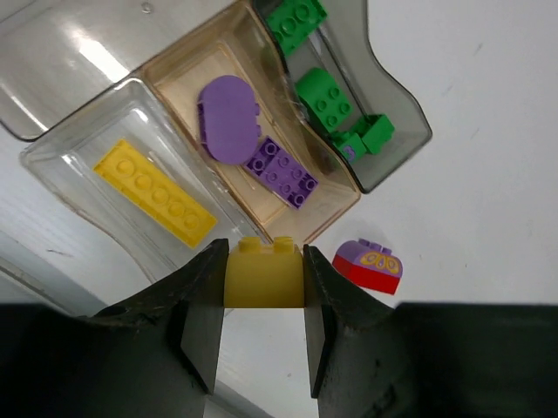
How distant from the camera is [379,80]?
0.285 meters

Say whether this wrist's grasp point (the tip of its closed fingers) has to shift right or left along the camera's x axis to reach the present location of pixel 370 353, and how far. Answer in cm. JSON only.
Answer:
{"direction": "right", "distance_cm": 1.9}

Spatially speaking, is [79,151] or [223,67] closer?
[79,151]

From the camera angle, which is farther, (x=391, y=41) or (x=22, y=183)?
(x=391, y=41)

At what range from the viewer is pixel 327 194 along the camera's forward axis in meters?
0.294

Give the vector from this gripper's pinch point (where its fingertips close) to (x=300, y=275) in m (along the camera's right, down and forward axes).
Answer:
(0.015, 0.008, -0.014)

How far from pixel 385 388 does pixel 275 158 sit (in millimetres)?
245

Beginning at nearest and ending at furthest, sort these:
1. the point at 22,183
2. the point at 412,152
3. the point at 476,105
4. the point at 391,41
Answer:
the point at 22,183 < the point at 412,152 < the point at 391,41 < the point at 476,105

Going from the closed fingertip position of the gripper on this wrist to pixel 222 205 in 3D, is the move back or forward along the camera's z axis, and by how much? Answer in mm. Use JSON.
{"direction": "forward", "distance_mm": 143}

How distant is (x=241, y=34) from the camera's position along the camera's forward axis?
0.789 feet

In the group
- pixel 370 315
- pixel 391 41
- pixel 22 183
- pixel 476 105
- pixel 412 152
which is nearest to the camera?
pixel 370 315

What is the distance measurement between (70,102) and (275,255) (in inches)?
7.91

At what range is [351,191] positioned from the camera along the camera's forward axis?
10.54 inches

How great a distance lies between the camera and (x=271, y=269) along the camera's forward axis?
13.6 cm

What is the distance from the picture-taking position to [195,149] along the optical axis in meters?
0.227

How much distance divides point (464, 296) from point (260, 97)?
0.354 m

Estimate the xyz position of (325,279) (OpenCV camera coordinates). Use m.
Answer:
(0.013, 0.020, 0.099)

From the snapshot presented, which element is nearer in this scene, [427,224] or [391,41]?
[391,41]

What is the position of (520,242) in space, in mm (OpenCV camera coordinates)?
(319, 40, 449)

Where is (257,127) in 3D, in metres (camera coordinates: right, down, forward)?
(-0.016, -0.064, 0.259)

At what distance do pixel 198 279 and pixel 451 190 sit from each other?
0.363 metres

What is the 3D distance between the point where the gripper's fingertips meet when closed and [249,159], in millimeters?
137

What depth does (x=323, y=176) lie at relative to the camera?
29.9 centimetres

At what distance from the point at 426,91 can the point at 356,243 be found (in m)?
0.170

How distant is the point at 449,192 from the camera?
38.5 centimetres

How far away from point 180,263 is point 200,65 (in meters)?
0.162

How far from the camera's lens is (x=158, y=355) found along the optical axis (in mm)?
62
